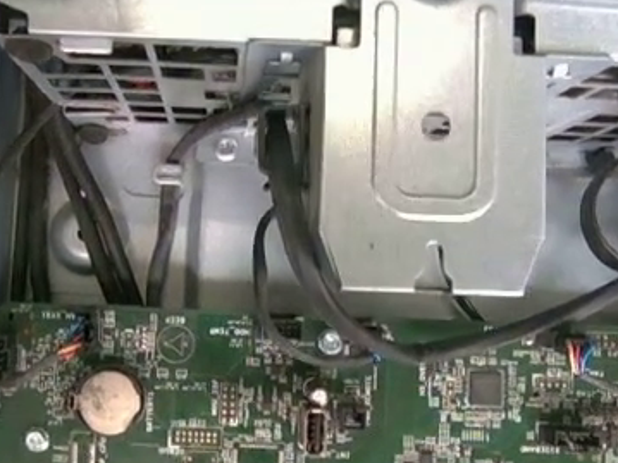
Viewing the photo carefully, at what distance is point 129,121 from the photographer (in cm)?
22.6

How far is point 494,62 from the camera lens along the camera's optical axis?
153mm

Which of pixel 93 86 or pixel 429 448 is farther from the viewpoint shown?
pixel 429 448

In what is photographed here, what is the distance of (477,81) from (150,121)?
4.57 inches

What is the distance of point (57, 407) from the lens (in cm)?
21.4

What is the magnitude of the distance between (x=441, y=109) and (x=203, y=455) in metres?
0.135

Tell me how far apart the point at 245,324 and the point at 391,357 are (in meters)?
0.050

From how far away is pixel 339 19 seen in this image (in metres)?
0.154

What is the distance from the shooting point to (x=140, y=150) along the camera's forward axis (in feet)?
0.787

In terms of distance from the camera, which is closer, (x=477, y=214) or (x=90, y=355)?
(x=477, y=214)

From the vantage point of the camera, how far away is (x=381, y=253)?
14.7 cm

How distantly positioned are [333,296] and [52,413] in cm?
10.9

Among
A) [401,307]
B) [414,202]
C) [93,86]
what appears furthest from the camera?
[401,307]

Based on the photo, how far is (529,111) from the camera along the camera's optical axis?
0.503ft

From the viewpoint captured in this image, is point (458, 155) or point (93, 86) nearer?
point (458, 155)

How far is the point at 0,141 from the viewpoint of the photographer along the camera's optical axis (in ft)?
0.700

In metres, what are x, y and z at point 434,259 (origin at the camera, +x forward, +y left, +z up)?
(0.149, -0.026, -0.006)

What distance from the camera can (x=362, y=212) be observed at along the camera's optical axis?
5.79 inches

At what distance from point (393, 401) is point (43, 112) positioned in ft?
0.477

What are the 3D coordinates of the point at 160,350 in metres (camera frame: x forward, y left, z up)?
(0.219, 0.048, -0.039)

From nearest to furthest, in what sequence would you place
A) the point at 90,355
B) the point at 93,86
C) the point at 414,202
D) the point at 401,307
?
1. the point at 414,202
2. the point at 93,86
3. the point at 90,355
4. the point at 401,307

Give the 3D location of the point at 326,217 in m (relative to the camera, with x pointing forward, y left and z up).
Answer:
(0.146, -0.003, 0.003)

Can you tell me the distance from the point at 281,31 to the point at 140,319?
0.366 ft
